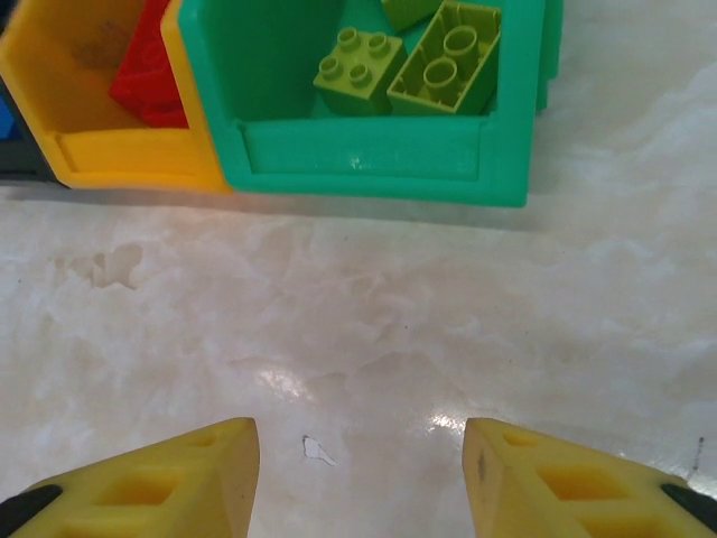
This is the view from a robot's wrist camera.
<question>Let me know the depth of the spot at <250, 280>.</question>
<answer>That's 20.8 centimeters.</answer>
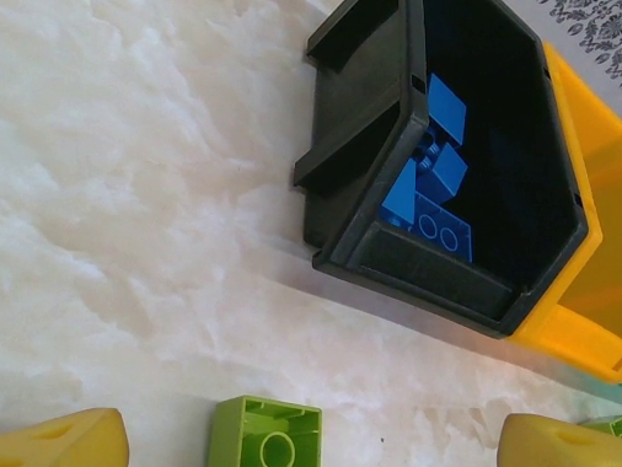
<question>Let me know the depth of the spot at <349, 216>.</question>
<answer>That's 18.1 centimeters.</answer>
